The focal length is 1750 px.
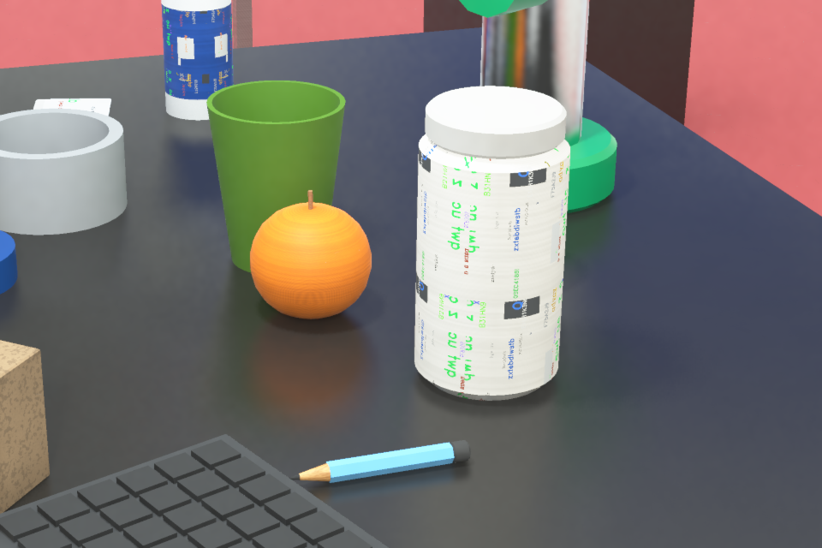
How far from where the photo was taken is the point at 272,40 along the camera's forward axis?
393.0cm

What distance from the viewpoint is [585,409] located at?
857 millimetres

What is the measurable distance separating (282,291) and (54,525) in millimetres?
228

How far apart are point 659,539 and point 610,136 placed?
0.42m

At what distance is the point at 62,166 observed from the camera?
103.2cm

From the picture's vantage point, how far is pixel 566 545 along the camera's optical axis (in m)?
0.74

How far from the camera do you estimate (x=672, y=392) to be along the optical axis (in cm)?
87.5

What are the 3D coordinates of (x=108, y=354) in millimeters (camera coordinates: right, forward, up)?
(-156, 903, -41)

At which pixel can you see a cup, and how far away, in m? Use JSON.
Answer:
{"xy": [272, 151], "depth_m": 0.956}

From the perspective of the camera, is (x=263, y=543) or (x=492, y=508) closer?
(x=263, y=543)

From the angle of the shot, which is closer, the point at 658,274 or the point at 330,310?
the point at 330,310

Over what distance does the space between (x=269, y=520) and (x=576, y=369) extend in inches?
8.96

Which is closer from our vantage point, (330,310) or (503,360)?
(503,360)

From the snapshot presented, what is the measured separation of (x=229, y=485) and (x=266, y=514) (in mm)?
33

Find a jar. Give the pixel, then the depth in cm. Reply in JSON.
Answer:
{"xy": [491, 241], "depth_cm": 82.3}

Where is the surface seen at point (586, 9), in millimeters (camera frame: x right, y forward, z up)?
(107, 1074, 162)

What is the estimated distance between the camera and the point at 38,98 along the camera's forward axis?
1279mm

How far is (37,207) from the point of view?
1038 millimetres

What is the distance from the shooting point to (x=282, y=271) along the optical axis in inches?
35.93
